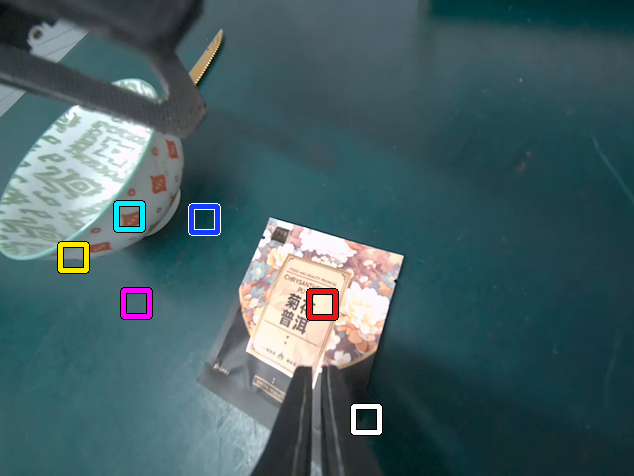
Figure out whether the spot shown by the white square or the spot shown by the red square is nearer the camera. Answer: The spot shown by the white square
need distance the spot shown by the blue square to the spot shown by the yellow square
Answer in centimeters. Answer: Approximately 7.1 centimetres
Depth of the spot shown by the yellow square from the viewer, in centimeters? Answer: Approximately 13.9 centimetres
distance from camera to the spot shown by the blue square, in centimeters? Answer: Approximately 18.1 centimetres
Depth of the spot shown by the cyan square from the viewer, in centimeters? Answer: Approximately 13.9 centimetres
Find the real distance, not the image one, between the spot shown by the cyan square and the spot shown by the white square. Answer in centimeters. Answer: Approximately 14.8 centimetres
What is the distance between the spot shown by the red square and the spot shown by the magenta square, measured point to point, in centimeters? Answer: Approximately 12.5 centimetres
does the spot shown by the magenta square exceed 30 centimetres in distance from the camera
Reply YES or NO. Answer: NO
